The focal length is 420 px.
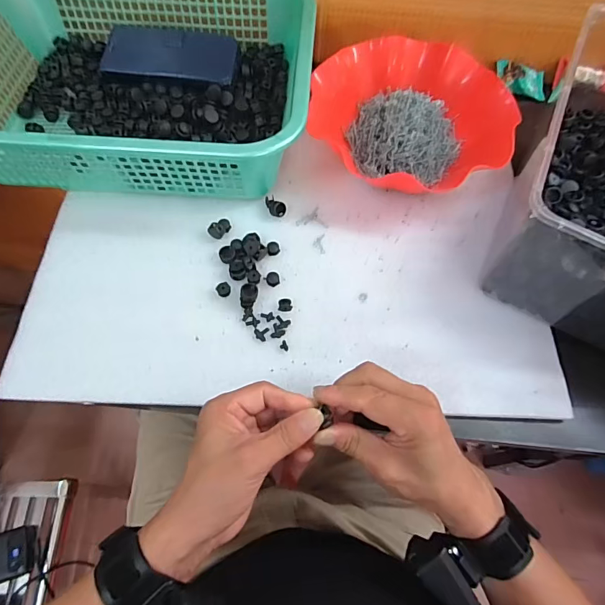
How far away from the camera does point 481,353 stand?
16.26 inches

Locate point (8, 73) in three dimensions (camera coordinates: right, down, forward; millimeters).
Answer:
(-354, -276, 509)

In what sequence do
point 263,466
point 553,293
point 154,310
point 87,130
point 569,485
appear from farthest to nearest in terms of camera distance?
point 569,485
point 87,130
point 154,310
point 553,293
point 263,466

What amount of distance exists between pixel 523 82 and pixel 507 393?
43.6 centimetres

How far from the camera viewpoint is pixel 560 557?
1.073 meters

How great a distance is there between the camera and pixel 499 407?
38.7 cm

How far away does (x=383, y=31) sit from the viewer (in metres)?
0.569

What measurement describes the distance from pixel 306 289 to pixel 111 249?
0.209 metres

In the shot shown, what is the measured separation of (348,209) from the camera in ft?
1.555

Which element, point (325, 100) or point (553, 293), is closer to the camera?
point (553, 293)

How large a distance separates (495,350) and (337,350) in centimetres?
15.6

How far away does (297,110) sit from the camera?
39.6 centimetres

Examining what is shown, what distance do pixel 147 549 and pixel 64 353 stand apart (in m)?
0.197

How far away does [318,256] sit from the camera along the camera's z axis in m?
0.447

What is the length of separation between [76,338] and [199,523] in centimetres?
21.7

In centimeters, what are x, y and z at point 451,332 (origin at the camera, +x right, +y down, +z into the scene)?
(14.8, 2.9, 42.1)

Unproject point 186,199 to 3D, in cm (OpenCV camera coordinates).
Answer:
(-13.0, -11.5, 47.4)

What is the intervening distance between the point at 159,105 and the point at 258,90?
0.397 feet

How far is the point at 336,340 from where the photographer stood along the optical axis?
1.336 ft

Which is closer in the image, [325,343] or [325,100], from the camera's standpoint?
[325,343]

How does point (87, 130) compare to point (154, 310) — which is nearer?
point (154, 310)

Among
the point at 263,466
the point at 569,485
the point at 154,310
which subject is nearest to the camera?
the point at 263,466

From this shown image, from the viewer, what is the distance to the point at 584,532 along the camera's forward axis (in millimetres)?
1066
